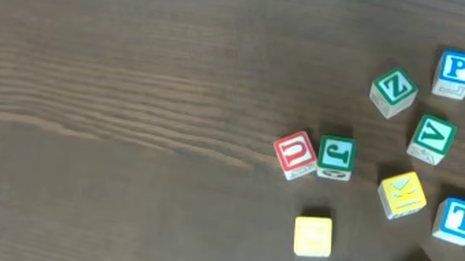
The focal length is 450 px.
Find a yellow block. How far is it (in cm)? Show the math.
Location: (311, 226)
Edges: (313, 217), (313, 256)
Span in the image = 256 - 217 = 39 px
Real span ≈ 3.2 cm
Depth = focal length · real span / span in the image = 450 · 3.2 / 39 = 36.9 cm
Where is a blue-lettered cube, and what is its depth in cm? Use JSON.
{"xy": [460, 217], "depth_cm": 36.2}
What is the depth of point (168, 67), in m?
0.460
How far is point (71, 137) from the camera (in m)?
0.449
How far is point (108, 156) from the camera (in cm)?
44.0
